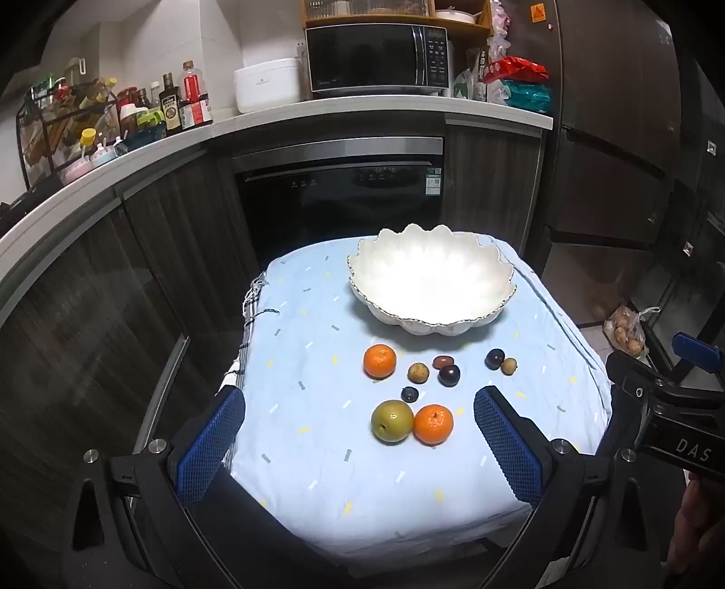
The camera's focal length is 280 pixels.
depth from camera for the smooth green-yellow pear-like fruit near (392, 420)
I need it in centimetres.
27.7 cm
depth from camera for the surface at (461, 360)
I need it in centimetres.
37.7 cm
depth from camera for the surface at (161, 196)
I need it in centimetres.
42.6 cm
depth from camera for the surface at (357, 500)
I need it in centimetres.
24.4 cm
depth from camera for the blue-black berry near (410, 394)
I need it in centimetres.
33.2 cm
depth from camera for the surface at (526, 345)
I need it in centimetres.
37.7 cm
